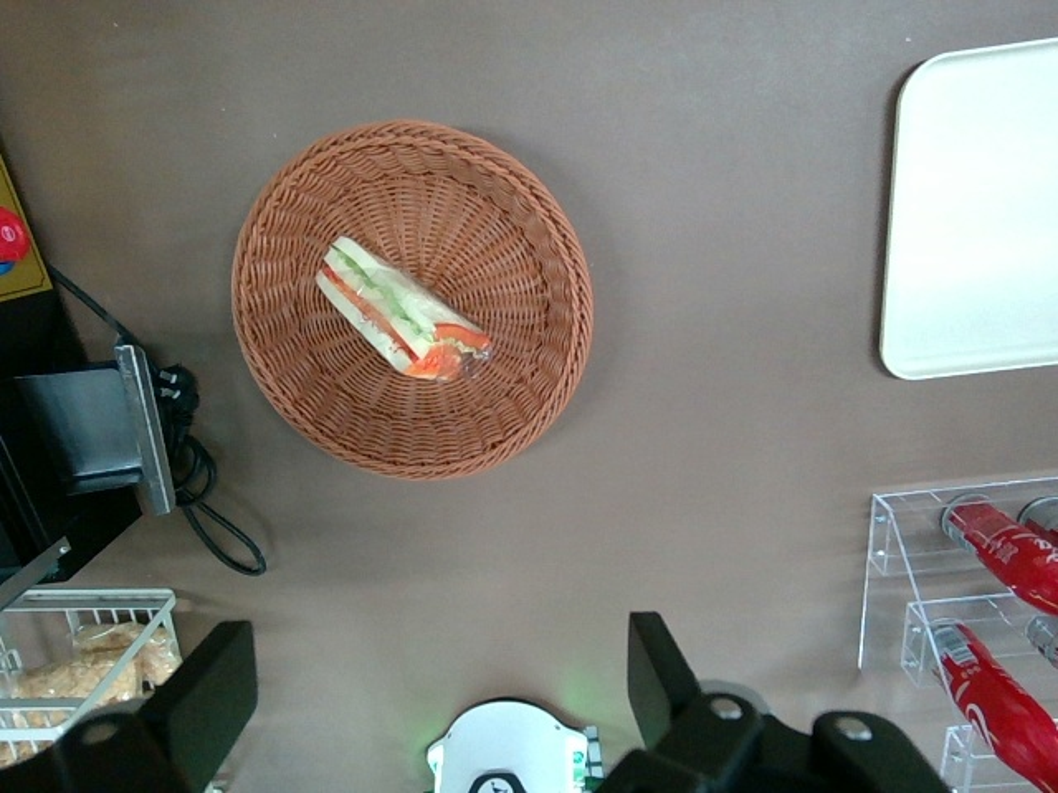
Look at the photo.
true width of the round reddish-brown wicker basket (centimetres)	29.4
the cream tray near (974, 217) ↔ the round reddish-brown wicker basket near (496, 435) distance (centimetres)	44.7
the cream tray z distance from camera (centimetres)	53.8
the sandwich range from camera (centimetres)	48.7
